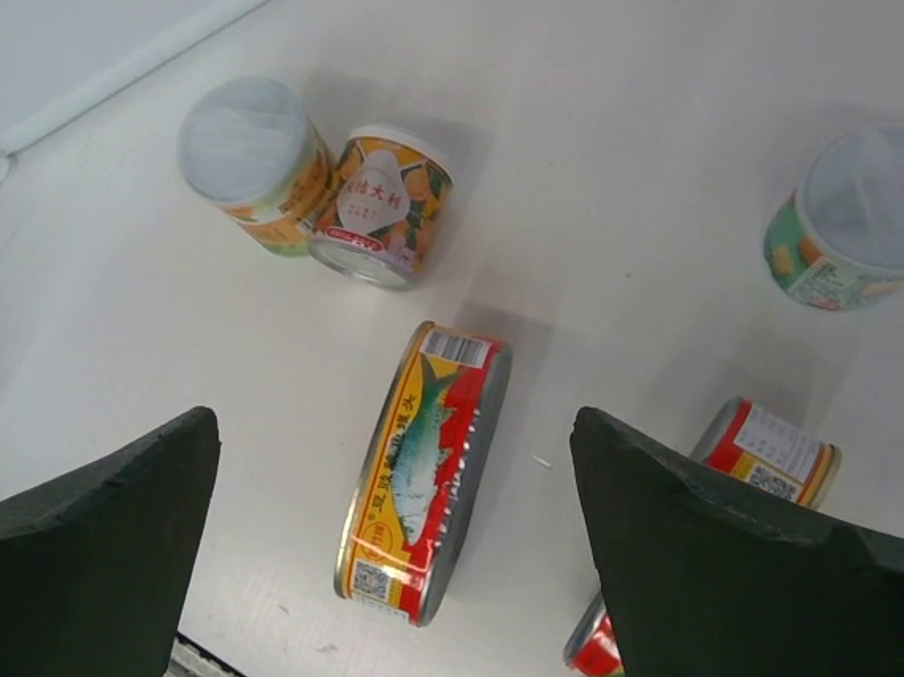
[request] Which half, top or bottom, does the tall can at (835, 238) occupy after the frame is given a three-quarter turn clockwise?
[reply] Top
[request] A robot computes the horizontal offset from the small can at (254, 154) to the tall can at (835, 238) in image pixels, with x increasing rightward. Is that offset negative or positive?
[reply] Positive
